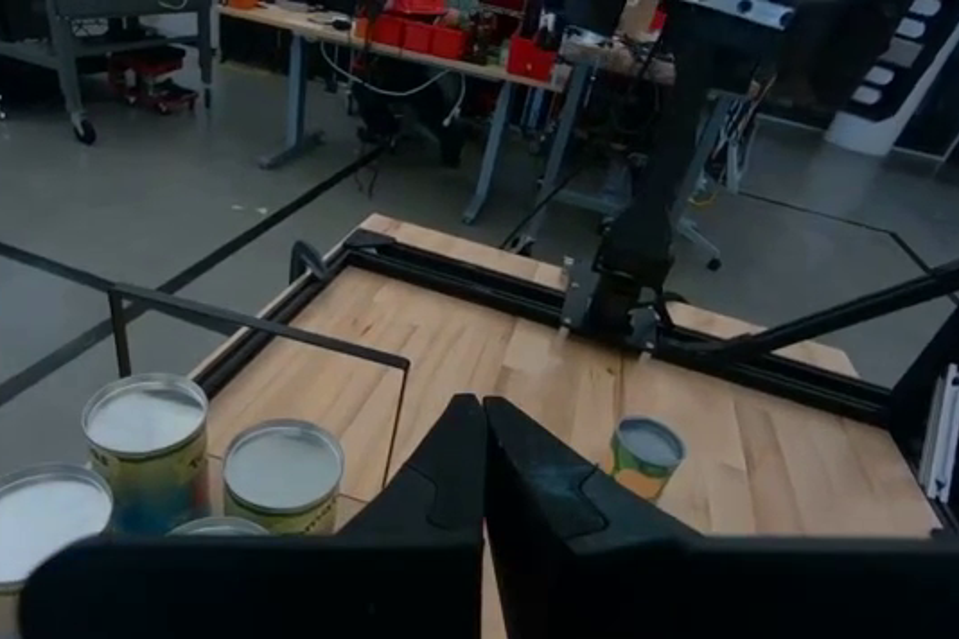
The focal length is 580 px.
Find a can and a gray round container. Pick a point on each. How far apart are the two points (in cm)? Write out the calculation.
Can: at (43, 508), depth ~ 28.1 cm
Gray round container: at (282, 469), depth ~ 32.6 cm
Offset in the image plane ~ 10.6 cm
Depth offset = 32.6 - 28.1 = 4.5 cm
Straight-line distance = sqrt(offset in the image plane**2 + depth offset**2) = sqrt(10.6**2 + 4.5**2) = 11.5 cm
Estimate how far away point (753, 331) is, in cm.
85.4
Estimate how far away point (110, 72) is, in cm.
367.1
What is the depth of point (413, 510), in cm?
6.4
